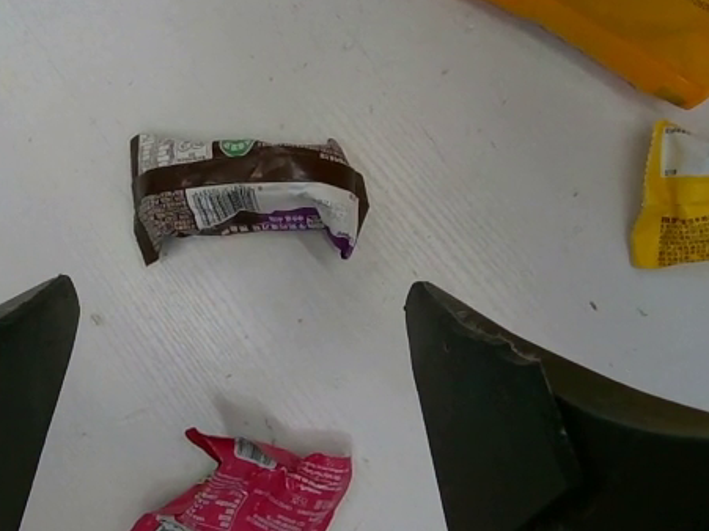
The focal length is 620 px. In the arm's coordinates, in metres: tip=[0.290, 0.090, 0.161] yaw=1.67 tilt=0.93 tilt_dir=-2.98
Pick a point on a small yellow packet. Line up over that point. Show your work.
Small yellow packet: at (703, 194)
Where the gripper would land: (280, 274)
Offset right in the picture ~ 0.180 m
Offset up in the picture ~ 0.036 m
Picture right, in the arm's axes = (cos(yaw), sin(yaw)) = (cos(1.67), sin(1.67)) = (-0.099, 0.995)
Picture up, in the arm's axes = (-sin(yaw), cos(yaw)) = (-0.995, -0.099)
Move = offset right * picture right + offset up * picture up = 0.180 * (-0.099, 0.995) + 0.036 * (-0.995, -0.099) = (-0.054, 0.176) m
Target = tip + move = (0.290, 0.090) + (-0.054, 0.176) = (0.236, 0.266) m
Distance to move = sqrt((-0.054)**2 + 0.176**2) = 0.184 m
Lined up before the move (within 0.02 m)? 0.184 >= 0.02, so no
